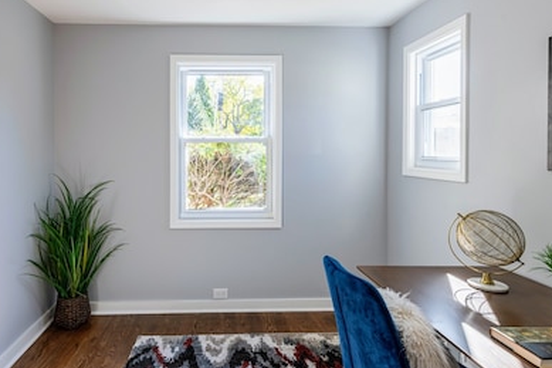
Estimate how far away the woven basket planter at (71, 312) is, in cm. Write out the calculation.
Endpoints: (53, 312), (90, 312)
Real span ≈ 29.2 cm
Span in the image = 90 - 53 = 37 px
Focal length ≈ 380 px
Distance from the camera = focal length * real span / span in the image = 380 * 29.2 / 37 = 299.9 cm
